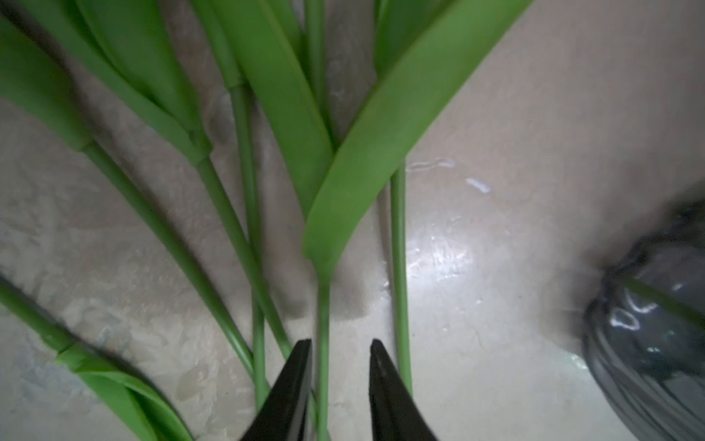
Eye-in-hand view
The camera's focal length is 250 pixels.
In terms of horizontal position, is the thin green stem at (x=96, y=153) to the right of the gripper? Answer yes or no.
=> no
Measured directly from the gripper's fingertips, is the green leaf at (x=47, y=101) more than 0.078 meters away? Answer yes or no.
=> yes
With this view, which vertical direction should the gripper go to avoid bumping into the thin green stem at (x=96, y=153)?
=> down
